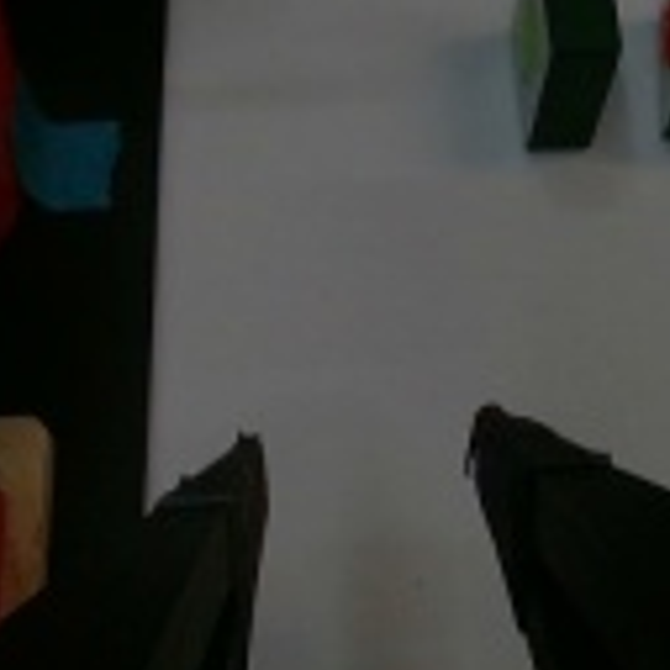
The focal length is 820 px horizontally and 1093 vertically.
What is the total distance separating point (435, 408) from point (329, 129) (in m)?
0.071

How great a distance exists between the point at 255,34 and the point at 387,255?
2.74 inches

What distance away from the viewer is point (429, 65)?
244 millimetres

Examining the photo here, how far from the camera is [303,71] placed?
24.5 cm

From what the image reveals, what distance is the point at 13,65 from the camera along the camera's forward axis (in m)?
0.219

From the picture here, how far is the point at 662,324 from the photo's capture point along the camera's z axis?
21.7 centimetres

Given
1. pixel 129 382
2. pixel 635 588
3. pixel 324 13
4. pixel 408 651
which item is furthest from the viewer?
pixel 324 13

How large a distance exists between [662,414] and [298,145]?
0.115 meters

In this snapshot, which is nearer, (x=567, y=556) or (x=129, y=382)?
(x=567, y=556)

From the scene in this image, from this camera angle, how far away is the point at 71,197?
236 mm

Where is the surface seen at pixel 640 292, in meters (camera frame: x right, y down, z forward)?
(0.084, -0.009, 0.220)

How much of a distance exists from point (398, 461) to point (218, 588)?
104mm

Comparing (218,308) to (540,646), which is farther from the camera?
(218,308)

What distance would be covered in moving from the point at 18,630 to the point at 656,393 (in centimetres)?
17.3

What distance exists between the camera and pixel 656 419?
0.209 metres

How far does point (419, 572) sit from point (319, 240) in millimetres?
74

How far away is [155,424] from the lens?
213 mm

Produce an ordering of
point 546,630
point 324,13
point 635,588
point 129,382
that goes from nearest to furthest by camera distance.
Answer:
1. point 635,588
2. point 546,630
3. point 129,382
4. point 324,13

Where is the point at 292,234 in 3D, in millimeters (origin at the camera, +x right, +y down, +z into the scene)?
(-12, -21, 229)

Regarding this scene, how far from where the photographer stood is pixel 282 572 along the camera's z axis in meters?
0.201

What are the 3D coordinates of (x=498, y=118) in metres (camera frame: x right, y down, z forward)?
(0.048, -0.048, 0.238)

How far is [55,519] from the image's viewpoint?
0.209 metres

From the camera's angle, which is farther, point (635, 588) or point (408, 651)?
point (408, 651)
